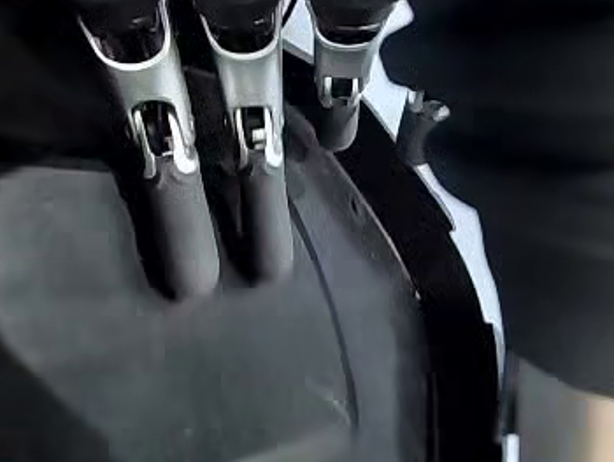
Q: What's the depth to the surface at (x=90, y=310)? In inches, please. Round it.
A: It's roughly 5 in from the lens.
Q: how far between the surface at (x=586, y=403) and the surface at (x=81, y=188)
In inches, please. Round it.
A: It comes to 4 in.
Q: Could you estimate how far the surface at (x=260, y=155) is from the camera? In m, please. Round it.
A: The camera is 0.15 m from the surface at (x=260, y=155).
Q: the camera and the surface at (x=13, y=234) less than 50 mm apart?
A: no
